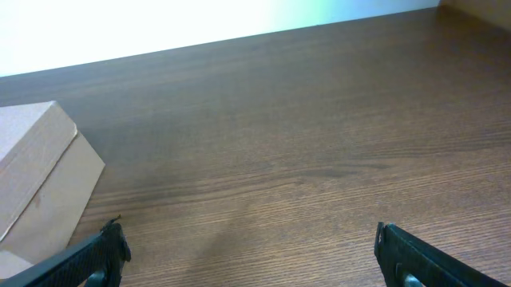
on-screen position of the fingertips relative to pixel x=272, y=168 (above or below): below
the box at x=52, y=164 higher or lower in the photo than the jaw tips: higher
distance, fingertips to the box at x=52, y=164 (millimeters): 241
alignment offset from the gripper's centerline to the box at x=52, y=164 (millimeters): left 191 / down 49
